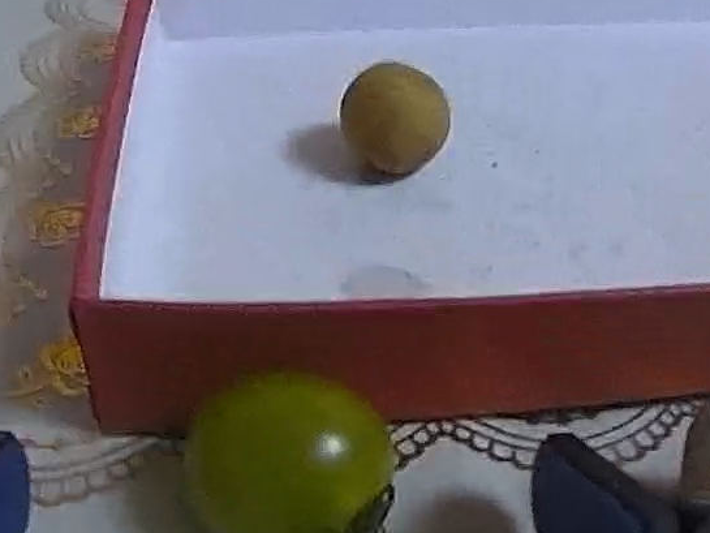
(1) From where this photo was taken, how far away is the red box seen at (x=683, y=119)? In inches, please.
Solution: 10.8 in
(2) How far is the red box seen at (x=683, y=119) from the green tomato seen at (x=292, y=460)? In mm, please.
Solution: 188 mm
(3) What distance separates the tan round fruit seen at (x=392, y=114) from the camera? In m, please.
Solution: 0.239 m
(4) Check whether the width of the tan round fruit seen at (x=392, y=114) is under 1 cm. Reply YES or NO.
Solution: NO
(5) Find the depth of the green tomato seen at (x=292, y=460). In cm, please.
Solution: 14.5 cm
